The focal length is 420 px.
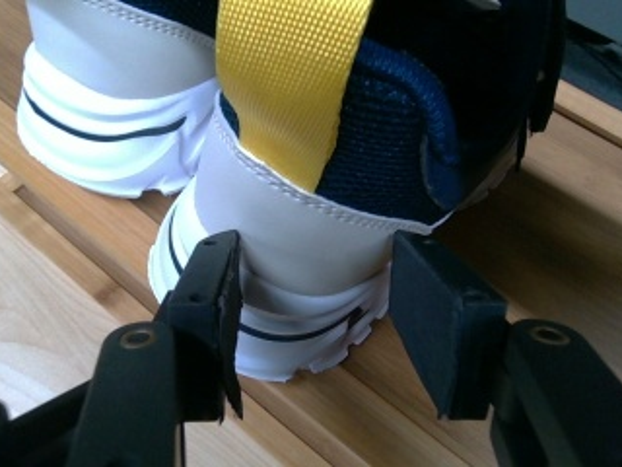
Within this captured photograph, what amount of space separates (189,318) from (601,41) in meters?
1.909

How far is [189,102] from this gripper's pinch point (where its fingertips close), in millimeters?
80

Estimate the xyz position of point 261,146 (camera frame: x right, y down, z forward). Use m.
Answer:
(-0.010, -0.017, 0.085)

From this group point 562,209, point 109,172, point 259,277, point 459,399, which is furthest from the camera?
point 562,209

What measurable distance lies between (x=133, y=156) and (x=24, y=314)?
0.799 ft

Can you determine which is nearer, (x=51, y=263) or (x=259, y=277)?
(x=259, y=277)

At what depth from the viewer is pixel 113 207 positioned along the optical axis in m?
0.158

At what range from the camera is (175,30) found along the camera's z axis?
0.421 feet

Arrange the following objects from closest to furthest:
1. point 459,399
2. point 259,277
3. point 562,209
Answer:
1. point 459,399
2. point 259,277
3. point 562,209

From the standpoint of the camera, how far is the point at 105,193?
15.4 centimetres

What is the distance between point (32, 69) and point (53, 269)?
0.787ft

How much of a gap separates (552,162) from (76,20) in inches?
8.35

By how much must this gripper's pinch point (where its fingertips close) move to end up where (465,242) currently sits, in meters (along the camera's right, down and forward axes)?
(0.064, -0.005, 0.070)

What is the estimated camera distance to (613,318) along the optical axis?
177 mm

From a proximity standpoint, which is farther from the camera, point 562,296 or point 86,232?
point 562,296

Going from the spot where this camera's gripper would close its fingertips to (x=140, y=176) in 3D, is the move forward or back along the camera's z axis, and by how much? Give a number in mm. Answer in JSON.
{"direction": "forward", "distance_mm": 39}

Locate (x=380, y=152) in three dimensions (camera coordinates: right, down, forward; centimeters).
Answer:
(1.3, -1.6, 8.3)

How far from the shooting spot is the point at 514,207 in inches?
7.75

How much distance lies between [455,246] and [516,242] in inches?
1.10

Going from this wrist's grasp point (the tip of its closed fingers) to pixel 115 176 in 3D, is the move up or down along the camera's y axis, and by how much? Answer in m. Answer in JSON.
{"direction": "up", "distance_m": 0.030}

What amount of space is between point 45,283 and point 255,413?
197 mm

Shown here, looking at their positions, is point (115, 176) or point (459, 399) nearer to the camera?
point (459, 399)

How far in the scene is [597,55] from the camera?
1.586 metres

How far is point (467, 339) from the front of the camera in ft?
0.242

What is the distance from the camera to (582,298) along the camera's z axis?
17.9 centimetres

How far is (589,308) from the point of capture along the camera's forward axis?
0.581 ft

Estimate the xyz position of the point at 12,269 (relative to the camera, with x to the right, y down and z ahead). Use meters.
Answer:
(-0.242, 0.029, 0.323)
